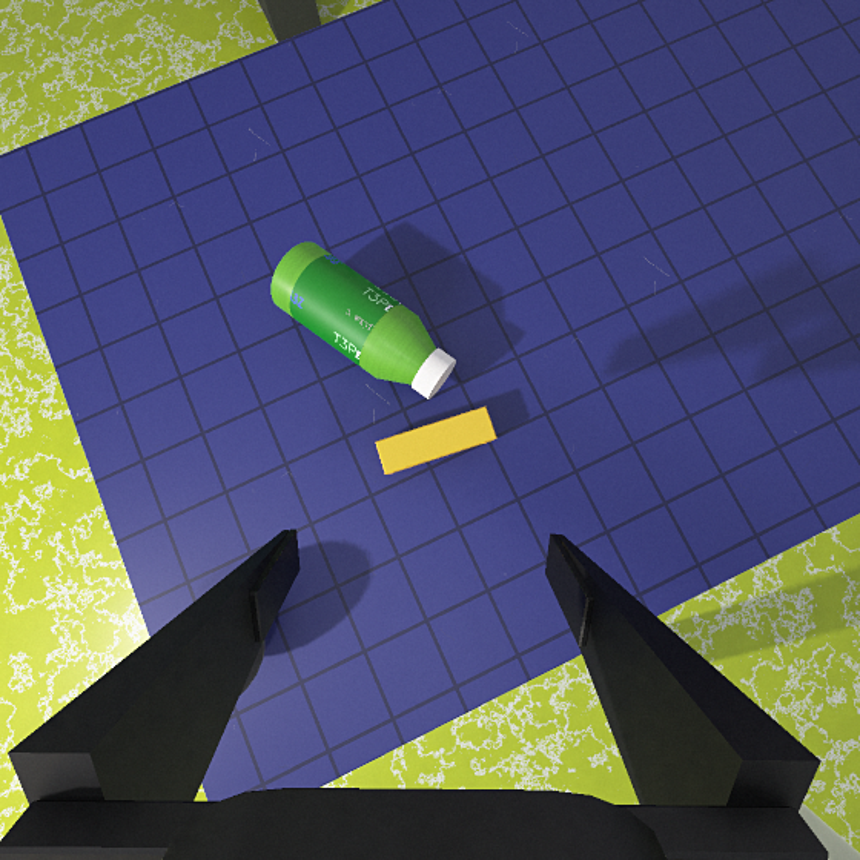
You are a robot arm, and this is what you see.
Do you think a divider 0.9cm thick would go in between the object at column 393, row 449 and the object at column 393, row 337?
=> Yes.
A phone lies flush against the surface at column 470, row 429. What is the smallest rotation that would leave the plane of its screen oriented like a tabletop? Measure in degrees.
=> Approx. 0 degrees.
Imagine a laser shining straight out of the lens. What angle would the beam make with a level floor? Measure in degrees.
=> Approx. 83 degrees.
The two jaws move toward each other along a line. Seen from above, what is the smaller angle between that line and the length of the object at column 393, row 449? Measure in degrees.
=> Approx. 19 degrees.
